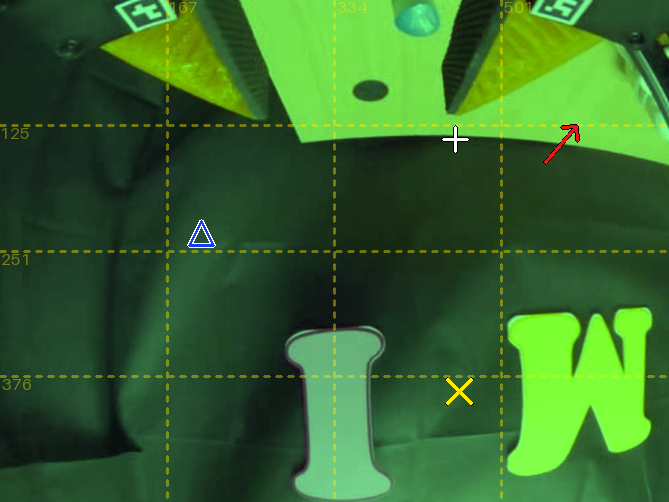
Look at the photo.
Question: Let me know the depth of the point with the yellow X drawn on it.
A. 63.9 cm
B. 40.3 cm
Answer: A

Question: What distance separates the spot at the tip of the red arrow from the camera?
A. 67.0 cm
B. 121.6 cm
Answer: A

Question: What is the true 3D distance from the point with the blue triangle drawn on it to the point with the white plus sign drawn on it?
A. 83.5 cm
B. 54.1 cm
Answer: B

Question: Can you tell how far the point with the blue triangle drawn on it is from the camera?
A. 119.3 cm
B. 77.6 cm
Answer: B

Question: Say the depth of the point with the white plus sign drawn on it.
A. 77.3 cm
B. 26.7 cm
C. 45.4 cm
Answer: A

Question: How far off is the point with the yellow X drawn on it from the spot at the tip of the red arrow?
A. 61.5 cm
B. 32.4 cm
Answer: A

